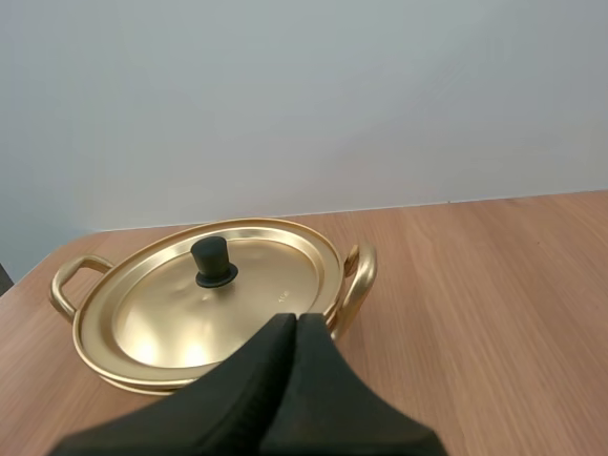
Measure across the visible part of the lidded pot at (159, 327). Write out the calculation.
Physical size ≈ 17.6 cm
Edge pixels: (72, 339), (376, 260)
Size in the image = √((376 - 72)² + (339 - 260)²) = 314 px
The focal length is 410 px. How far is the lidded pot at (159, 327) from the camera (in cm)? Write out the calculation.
Distance from the camera = focal length · physical size / size in the image = 410 · 17.6 / 314 = 23.0 cm
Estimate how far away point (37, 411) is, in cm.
28.1
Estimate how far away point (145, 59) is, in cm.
41.3
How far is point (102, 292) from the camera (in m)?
0.266
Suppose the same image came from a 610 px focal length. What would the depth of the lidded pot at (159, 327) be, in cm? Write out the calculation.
Distance from the camera = focal length · physical size / size in the image = 610 · 17.6 / 314 = 34.2 cm
